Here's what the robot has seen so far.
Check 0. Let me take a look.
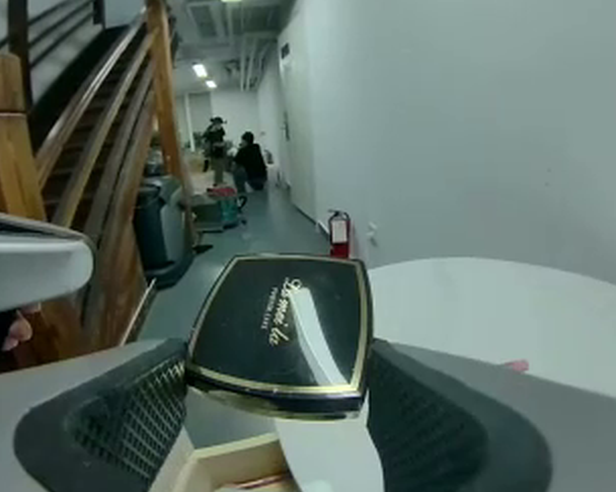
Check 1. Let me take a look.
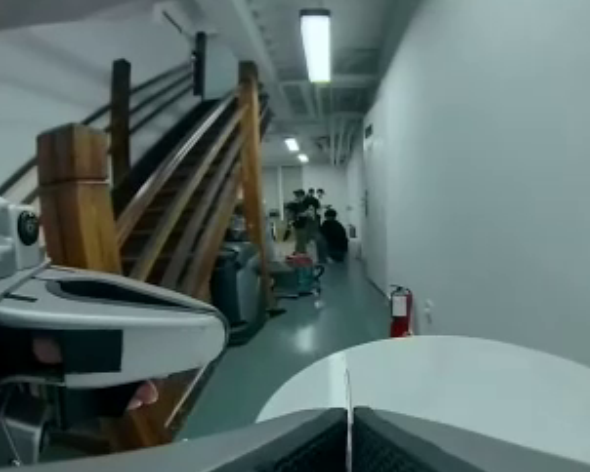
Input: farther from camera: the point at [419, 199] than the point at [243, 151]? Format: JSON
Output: {"result": false}
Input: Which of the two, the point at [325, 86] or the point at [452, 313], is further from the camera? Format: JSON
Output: {"result": "point at [325, 86]"}
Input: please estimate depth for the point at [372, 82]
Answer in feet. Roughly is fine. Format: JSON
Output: {"result_ft": 11}
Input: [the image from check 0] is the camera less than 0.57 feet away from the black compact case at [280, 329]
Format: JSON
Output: {"result": true}
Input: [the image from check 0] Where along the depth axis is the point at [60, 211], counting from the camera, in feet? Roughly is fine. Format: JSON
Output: {"result_ft": 3}
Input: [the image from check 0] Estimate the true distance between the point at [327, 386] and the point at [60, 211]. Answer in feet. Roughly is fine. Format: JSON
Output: {"result_ft": 4}
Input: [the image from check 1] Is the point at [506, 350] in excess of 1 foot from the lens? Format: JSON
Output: {"result": true}
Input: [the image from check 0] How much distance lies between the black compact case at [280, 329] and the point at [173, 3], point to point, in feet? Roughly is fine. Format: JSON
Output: {"result_ft": 12}
